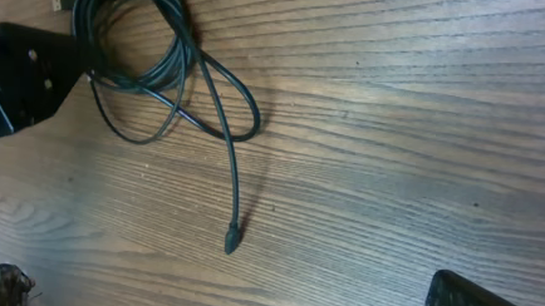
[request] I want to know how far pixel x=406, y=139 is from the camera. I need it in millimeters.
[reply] approximately 253 millimeters
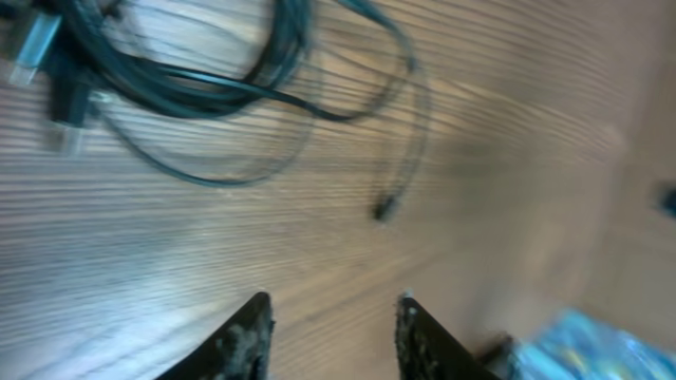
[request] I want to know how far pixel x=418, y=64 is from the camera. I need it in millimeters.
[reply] approximately 271 millimeters
